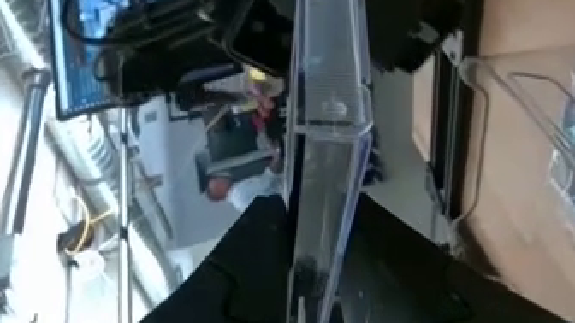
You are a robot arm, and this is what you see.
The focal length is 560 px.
i need the depth for pixel (445, 204)
Roughly is fine. -> 0.8 m
Estimate the distance between the camera and pixel (31, 248). Roughly is fine. -> 3.2 m
which of the case at pixel (320, 89) and pixel (151, 159) does the camera see from farther away -> pixel (151, 159)
How far into the scene is pixel (113, 163), counting from the camera? Roughly is fine. -> 4.0 m
How far into the scene is pixel (36, 207), counting from the camera? Roughly is fine. -> 3.4 m
For this image, is pixel (444, 284) less than 0.03 m away from the camera? (Y/N) -> N
